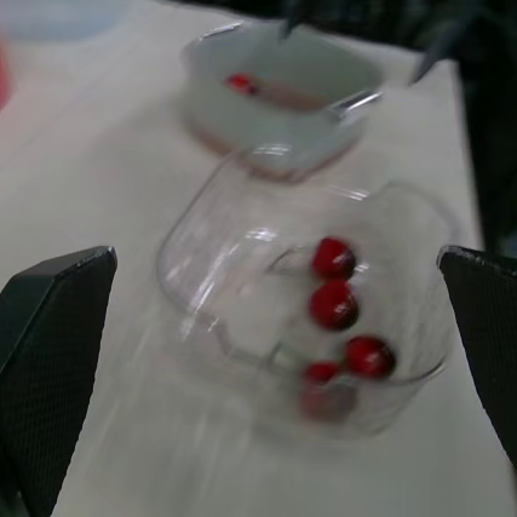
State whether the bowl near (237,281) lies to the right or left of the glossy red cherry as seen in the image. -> Left.
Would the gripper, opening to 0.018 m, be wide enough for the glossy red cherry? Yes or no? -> No.
